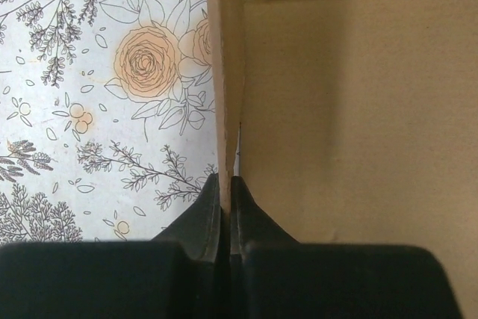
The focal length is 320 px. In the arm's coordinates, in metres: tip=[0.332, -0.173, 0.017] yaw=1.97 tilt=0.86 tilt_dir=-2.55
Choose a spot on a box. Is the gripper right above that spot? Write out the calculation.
Box: pixel (382, 54)
Spot straight below the gripper: (235, 178)
Gap right in the picture ≈ 0.068 m
Gap up in the picture ≈ 0.059 m
Picture right, in the arm's axes = (cos(yaw), sin(yaw)) = (cos(1.97), sin(1.97)) = (-0.389, 0.921)
Picture up, in the arm's axes = (-sin(yaw), cos(yaw)) = (-0.921, -0.389)
Move = gap right * picture right + gap up * picture up = 0.068 * (-0.389, 0.921) + 0.059 * (-0.921, -0.389) = (-0.081, 0.040) m
Target = tip + move = (0.332, -0.173) + (-0.081, 0.040) = (0.251, -0.133) m
Distance to move = sqrt((-0.081)^2 + 0.040^2) = 0.090 m
Lined up (within 0.02 m)? 0.090 >= 0.02, so no
